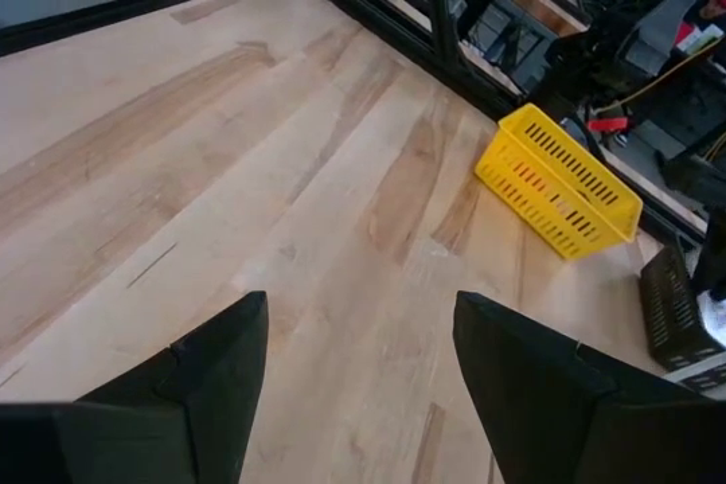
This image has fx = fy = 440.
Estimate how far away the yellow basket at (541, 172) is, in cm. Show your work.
True size ~ 13.9 cm
Opposite edges: (497, 134), (619, 243)
Apparent size = sqrt((619 - 497)**2 + (243 - 134)**2) = 164 px
Distance from the camera = focal length * true size / apparent size = 440 * 13.9 / 164 = 37.3 cm
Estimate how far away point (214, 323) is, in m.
0.085
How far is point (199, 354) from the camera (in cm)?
7.2
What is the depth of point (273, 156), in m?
0.307
